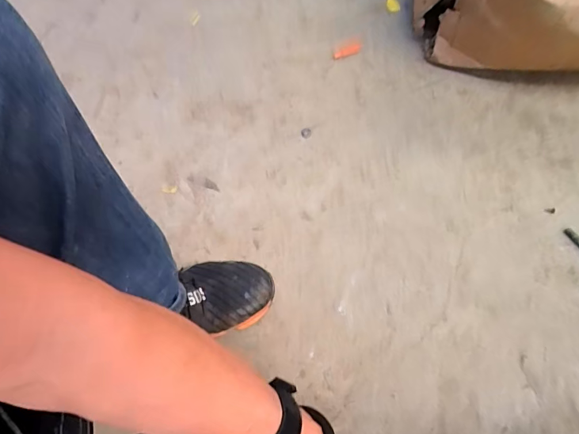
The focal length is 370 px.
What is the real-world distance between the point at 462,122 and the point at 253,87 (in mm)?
354

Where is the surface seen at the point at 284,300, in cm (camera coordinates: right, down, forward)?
(-0.8, 12.1, 53.7)

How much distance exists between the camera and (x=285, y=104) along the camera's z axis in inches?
24.70

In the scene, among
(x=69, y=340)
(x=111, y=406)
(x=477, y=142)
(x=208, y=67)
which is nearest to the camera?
(x=69, y=340)

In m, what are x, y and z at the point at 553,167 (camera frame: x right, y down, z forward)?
(0.419, -0.079, 0.583)

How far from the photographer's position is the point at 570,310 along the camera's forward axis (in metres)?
0.516

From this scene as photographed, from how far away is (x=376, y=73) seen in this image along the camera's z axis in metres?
0.635

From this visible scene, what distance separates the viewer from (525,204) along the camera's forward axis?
22.21 inches

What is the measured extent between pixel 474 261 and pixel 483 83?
314mm

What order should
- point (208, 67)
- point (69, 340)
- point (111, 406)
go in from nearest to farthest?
point (69, 340) < point (111, 406) < point (208, 67)

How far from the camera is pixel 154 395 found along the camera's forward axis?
0.216 m

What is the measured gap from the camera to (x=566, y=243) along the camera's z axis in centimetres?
54.4

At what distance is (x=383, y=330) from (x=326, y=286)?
0.099 meters

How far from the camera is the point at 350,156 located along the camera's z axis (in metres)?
0.586

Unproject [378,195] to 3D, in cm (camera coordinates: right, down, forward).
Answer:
(13.7, -3.2, 56.9)

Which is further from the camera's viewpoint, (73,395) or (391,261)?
(391,261)

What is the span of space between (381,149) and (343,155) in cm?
6.2

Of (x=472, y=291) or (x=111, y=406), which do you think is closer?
(x=111, y=406)

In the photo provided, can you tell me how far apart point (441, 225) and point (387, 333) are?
18.0 cm

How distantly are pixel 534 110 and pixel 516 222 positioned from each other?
20.5 cm

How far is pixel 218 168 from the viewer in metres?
0.591

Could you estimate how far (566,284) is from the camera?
52.6 cm
